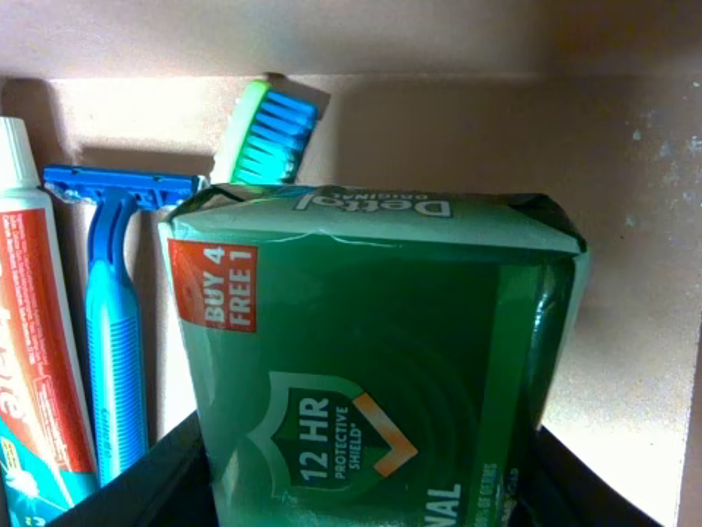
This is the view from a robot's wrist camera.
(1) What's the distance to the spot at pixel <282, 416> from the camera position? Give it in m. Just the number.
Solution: 0.064
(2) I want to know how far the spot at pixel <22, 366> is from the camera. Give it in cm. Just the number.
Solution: 12.2
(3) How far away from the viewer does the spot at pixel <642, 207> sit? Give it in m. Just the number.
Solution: 0.110
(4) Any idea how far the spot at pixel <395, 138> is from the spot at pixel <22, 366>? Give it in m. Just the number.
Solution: 0.111
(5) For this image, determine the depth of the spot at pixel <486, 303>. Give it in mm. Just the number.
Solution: 56
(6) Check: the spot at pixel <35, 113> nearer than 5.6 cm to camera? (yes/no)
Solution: no
